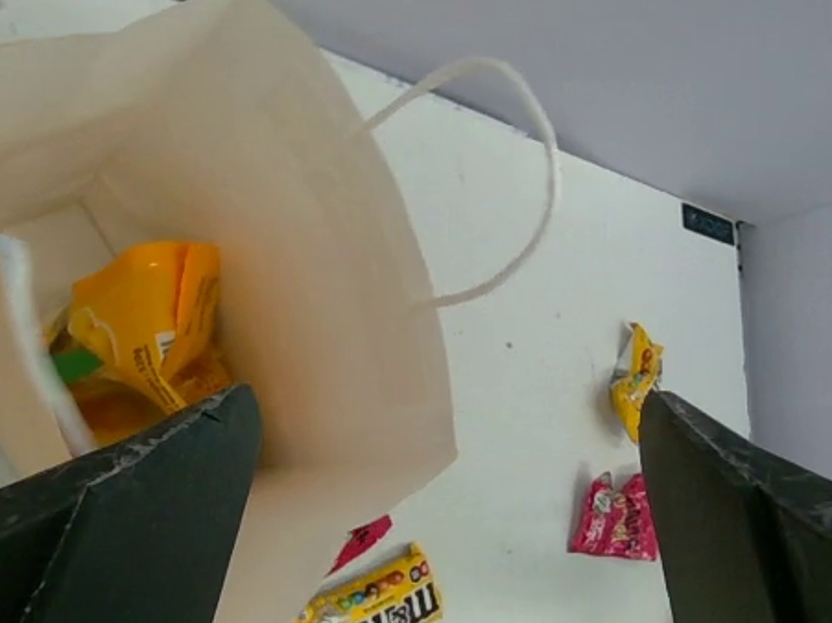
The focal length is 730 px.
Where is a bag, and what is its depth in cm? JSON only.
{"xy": [200, 122], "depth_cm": 33.5}
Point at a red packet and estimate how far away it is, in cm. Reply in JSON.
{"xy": [615, 528], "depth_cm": 70.3}
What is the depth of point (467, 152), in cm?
68.1
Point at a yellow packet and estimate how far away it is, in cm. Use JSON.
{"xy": [347, 622], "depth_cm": 51.1}
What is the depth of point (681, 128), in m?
0.719
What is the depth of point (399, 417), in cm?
31.1
